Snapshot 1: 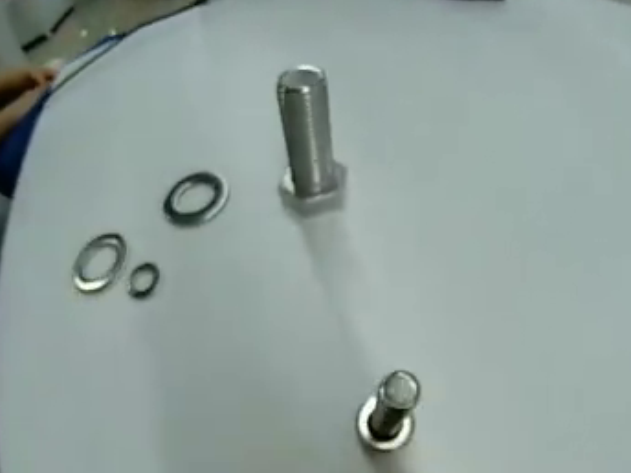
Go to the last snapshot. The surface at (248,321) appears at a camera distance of 155 mm.
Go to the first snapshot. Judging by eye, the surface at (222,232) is 184 mm from the camera.
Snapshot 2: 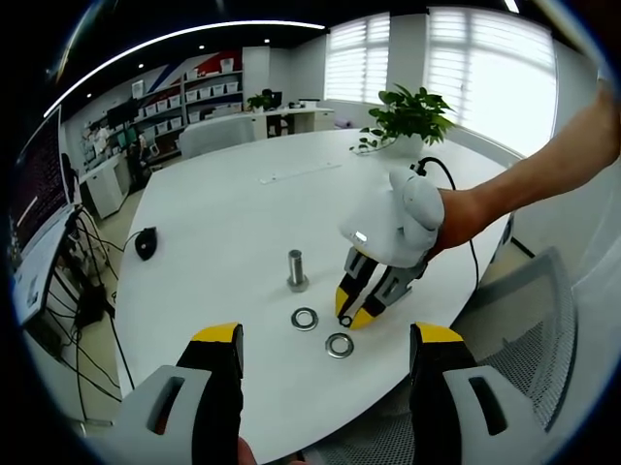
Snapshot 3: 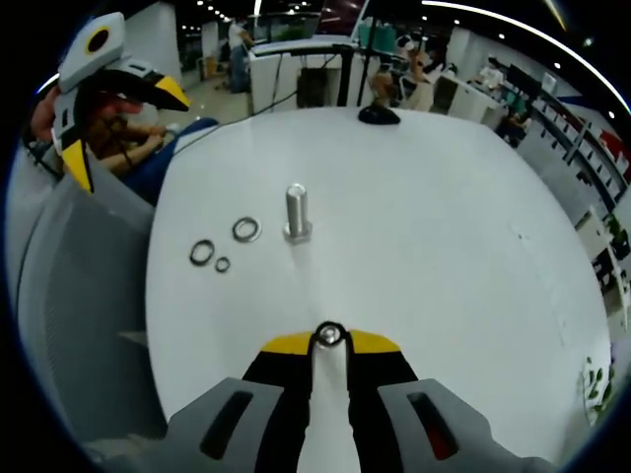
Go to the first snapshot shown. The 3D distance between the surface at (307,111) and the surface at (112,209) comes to 132 mm.
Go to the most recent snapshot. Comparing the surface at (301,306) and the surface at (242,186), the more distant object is the surface at (242,186).
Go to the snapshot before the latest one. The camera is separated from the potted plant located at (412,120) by 743 mm.
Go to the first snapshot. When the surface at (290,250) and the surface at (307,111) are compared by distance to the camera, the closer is the surface at (307,111).
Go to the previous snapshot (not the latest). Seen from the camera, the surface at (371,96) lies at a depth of 2716 mm.
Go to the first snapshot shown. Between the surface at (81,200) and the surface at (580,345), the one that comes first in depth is the surface at (580,345).
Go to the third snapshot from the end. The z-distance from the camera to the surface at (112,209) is 205 mm.
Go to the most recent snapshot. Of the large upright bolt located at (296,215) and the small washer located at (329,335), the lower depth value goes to the small washer.
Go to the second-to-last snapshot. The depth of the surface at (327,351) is 231 mm.
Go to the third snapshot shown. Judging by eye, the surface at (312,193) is 276 mm from the camera.
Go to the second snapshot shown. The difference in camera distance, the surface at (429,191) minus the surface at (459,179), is -604 mm.
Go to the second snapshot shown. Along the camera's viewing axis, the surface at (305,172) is 655 mm out.
